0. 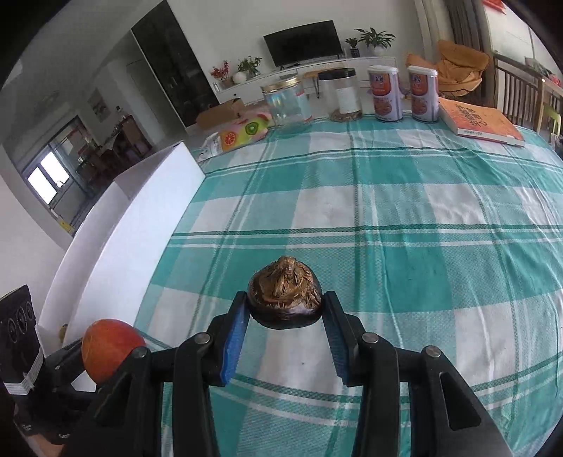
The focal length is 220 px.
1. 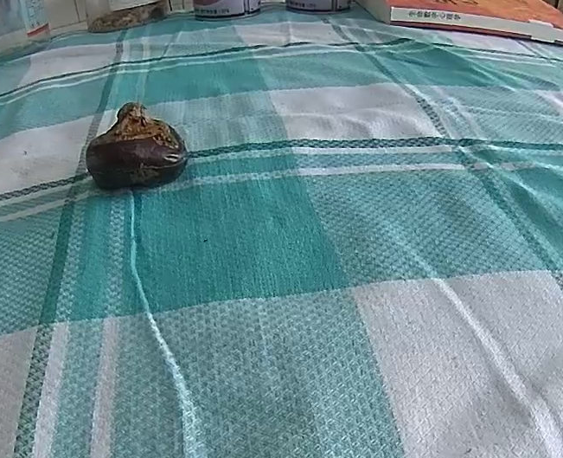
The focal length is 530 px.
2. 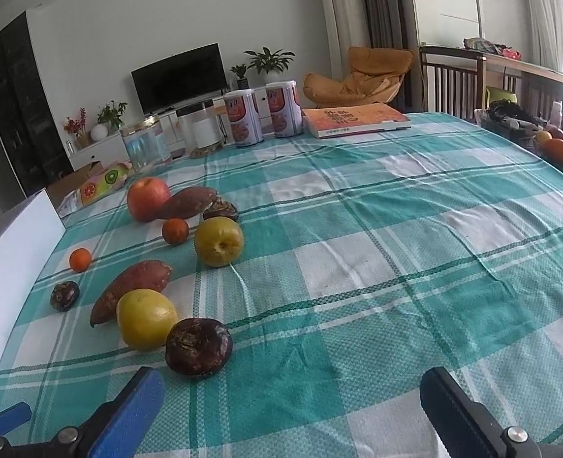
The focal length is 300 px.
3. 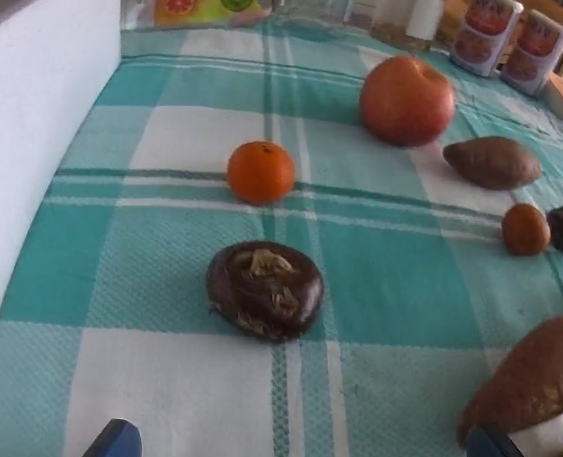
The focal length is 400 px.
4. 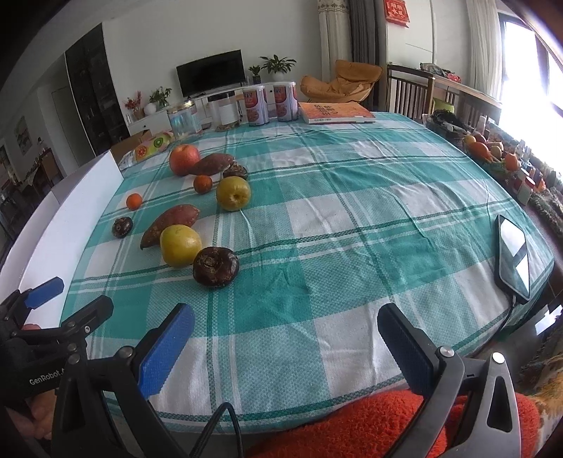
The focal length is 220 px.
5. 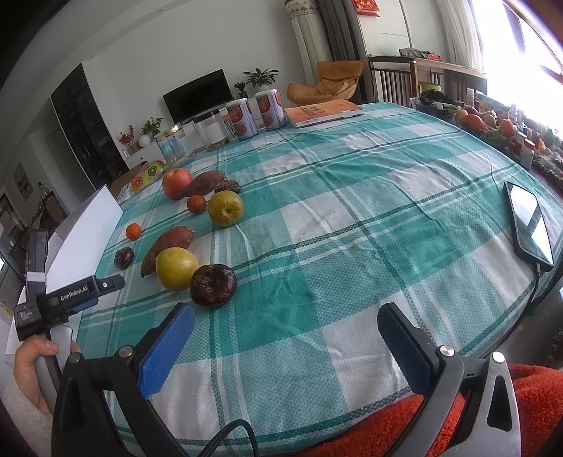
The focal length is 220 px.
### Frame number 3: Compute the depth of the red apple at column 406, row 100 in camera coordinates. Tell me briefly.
The depth is 25.0 cm.

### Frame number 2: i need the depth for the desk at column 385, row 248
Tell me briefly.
27.6 cm from the camera.

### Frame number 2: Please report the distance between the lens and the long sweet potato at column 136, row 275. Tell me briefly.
The long sweet potato at column 136, row 275 sits about 25.1 cm away.

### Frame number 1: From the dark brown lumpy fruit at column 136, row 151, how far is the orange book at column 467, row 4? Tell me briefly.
Around 38.9 cm.

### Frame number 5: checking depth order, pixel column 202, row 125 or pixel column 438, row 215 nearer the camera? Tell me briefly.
Pixel column 438, row 215 is nearer.

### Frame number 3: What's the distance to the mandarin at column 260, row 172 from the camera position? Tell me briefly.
I'd say 19.8 cm.

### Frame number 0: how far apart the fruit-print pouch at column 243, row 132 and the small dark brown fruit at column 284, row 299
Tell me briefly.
About 46.1 cm apart.

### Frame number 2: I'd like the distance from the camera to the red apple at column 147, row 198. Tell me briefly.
Its depth is about 40.5 cm.

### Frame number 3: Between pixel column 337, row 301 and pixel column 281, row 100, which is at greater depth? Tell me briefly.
Looks like pixel column 281, row 100.

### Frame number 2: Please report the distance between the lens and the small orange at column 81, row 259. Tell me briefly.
Its depth is about 34.7 cm.

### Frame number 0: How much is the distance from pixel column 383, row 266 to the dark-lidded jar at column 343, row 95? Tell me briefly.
Best guess: 36.8 cm.

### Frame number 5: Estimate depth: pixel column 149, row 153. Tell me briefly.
Roughly 238.5 cm from the viewpoint.

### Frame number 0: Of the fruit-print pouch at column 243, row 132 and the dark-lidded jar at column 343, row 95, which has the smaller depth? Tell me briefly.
The dark-lidded jar sits closer.

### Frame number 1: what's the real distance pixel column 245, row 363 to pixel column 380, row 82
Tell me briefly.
Best guess: 23.0 cm.

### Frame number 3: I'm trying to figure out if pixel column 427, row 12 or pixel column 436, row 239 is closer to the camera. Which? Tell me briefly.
Going with pixel column 436, row 239.

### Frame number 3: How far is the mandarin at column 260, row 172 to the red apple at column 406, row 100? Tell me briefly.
Just about 12.1 cm.

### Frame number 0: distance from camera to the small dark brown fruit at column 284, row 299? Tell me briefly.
Looks like 10.2 cm.

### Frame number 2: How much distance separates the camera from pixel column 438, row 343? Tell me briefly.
Somewhere near 18.0 cm.

